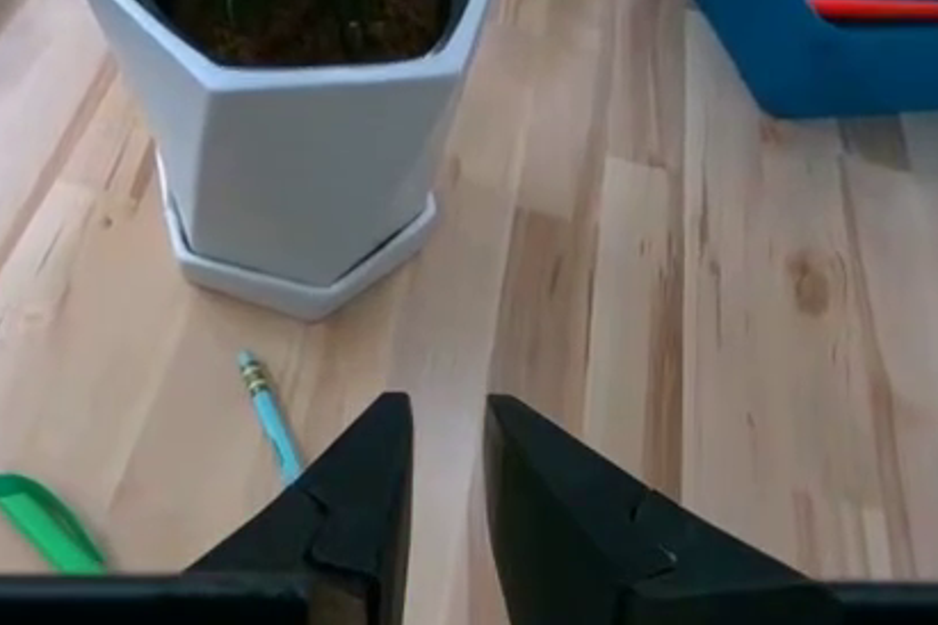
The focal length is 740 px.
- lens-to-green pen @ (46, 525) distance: 268 millimetres
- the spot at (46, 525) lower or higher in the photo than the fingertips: lower
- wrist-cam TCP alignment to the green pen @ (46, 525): left by 136 millimetres / down by 112 millimetres
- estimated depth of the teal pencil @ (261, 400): 306 millimetres
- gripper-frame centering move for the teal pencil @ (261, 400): left by 64 millimetres / down by 87 millimetres
